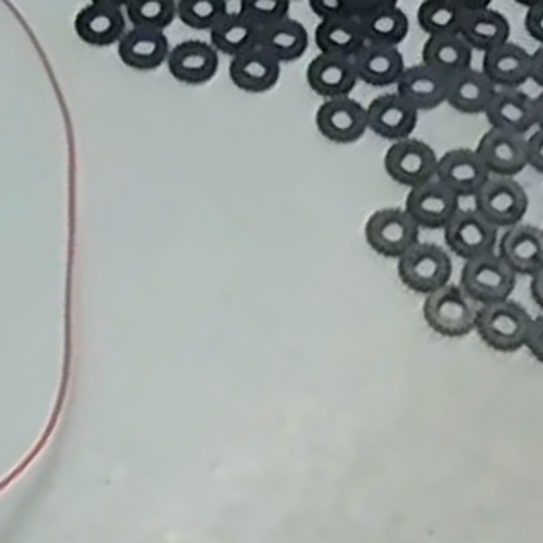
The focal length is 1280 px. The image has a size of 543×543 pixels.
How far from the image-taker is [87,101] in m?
0.28

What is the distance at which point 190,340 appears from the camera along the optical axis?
25.5 cm

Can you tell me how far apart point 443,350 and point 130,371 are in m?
0.06

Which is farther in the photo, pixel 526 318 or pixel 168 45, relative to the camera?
pixel 168 45

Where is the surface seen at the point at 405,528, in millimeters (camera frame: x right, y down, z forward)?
(25, 47, 238)

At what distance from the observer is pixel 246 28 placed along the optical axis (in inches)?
11.10

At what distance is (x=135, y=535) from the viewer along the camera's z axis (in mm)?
238

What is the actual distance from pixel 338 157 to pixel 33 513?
0.306 ft

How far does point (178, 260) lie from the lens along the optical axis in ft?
0.86

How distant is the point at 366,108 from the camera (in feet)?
0.90

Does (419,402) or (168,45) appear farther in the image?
(168,45)

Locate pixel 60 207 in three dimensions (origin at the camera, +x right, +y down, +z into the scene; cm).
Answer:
(-4.3, -1.3, 26.6)

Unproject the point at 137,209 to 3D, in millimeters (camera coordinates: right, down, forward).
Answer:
(-27, -13, 265)

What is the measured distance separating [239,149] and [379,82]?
0.03 m

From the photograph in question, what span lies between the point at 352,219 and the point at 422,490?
2.25 inches

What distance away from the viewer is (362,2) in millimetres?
282

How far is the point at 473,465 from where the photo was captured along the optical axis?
243 millimetres

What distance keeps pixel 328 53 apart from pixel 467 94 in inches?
1.24

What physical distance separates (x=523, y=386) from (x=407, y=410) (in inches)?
0.92

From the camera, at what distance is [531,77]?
27.5 centimetres
